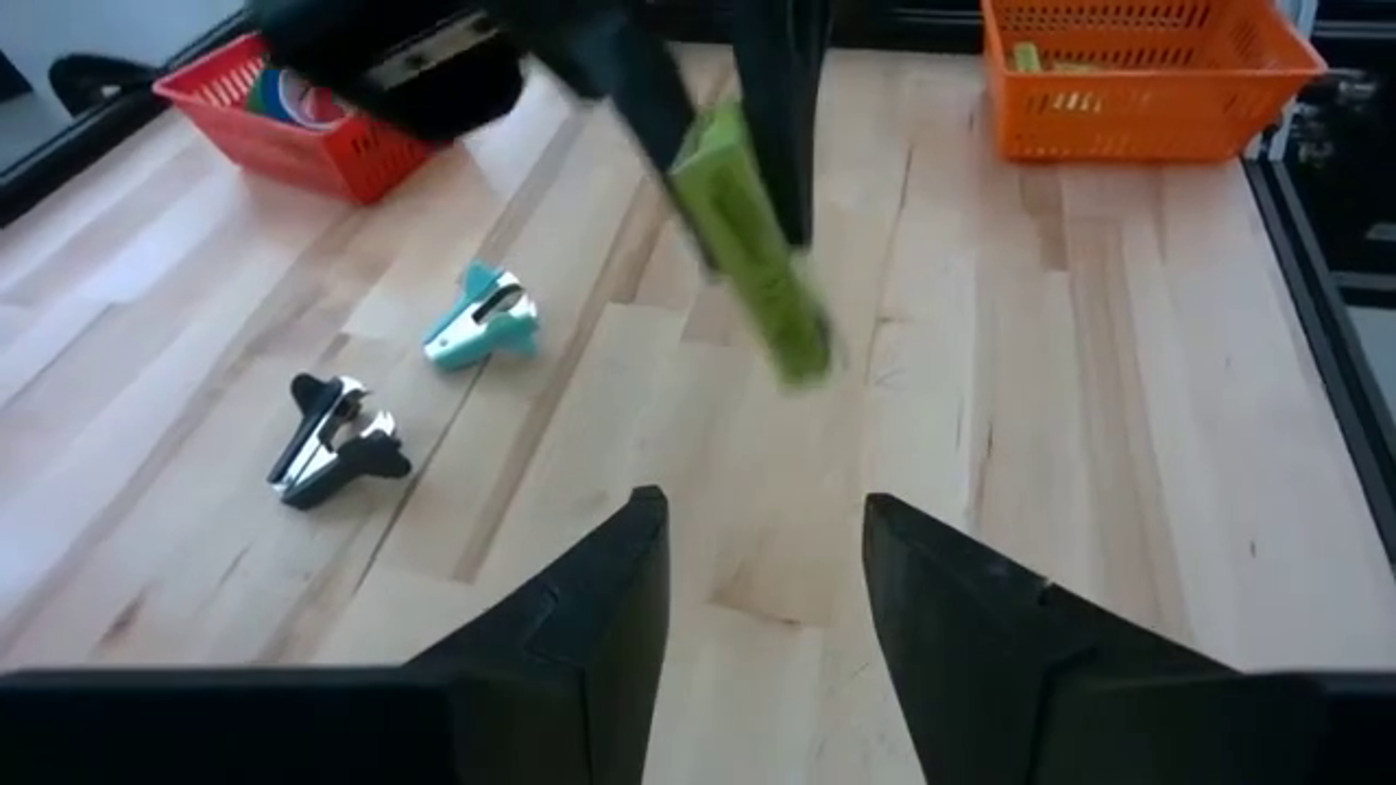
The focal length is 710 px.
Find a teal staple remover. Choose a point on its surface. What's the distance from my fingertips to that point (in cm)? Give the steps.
Where the fingertips would meet: at (769, 522), depth ≈ 11.0 cm
Teal staple remover: at (483, 325), depth ≈ 32.7 cm
Forward = object depth - fingertip depth = 32.7 - 11.0 = 21.7 cm
Right of the fingertips ≈ -11.3 cm
Down from the fingertips ≈ -5.3 cm
Straight-line distance = √(forward² + right² + down²) = √(21.7² + (-11.3)² + (-5.3)²) = 25.0 cm
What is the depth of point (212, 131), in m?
0.43
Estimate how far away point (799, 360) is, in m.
0.15
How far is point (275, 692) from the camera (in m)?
0.04
